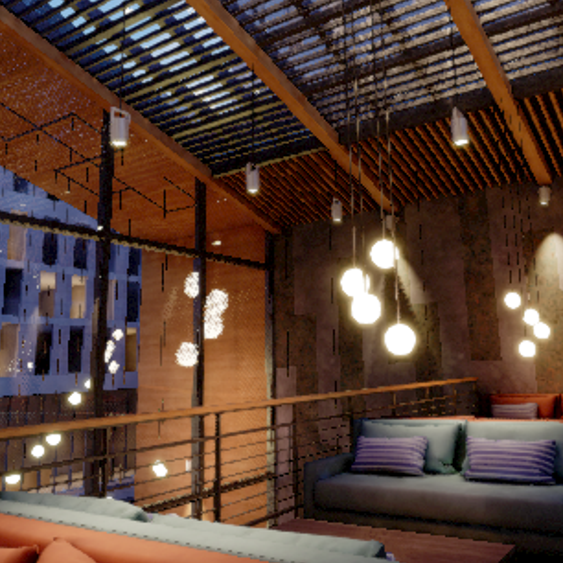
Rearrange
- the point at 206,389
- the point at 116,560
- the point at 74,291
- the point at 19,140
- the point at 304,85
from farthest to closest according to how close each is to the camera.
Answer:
the point at 74,291 → the point at 206,389 → the point at 19,140 → the point at 304,85 → the point at 116,560

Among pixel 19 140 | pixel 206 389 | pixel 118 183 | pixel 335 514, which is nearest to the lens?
pixel 335 514

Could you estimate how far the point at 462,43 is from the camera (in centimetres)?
685

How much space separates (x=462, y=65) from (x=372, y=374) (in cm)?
545

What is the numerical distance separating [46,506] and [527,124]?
24.8 ft

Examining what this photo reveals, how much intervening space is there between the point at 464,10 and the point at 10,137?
27.5 feet

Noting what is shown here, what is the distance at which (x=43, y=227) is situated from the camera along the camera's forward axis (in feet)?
26.8

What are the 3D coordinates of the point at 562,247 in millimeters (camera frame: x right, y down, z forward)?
(4360, -548, 8744)

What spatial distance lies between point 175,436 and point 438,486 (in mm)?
9517

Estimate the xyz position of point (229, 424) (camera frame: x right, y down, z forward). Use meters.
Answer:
(-1.01, 2.85, 12.43)

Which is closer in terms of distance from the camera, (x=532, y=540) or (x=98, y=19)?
(x=532, y=540)

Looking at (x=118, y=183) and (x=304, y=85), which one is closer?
(x=304, y=85)

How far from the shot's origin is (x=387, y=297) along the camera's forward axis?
1050cm

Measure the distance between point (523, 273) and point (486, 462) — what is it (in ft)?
17.0

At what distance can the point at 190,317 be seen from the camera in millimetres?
13412

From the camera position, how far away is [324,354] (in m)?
11.2

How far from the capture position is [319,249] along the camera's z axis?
1149cm

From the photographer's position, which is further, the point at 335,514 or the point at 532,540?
the point at 335,514

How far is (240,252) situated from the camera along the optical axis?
12.7 m

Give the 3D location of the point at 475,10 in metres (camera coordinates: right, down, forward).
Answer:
(2.25, -3.15, 6.41)

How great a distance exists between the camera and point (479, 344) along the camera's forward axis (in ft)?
30.9

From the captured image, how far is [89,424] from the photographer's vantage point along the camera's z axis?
3710mm

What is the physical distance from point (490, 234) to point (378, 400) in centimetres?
348
